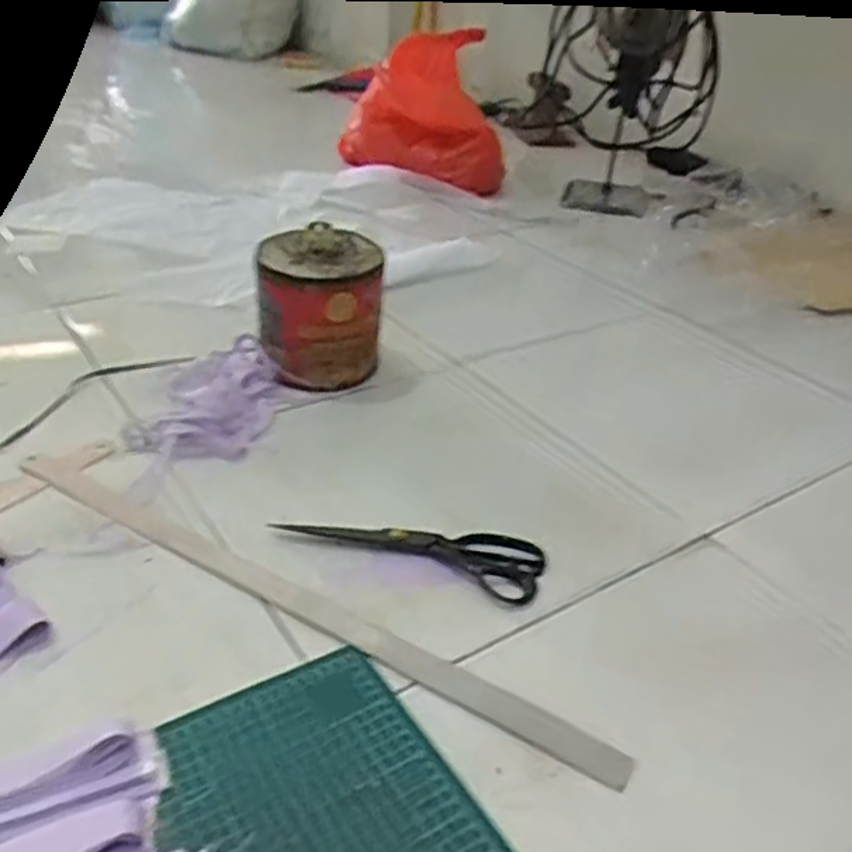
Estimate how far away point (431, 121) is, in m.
1.552
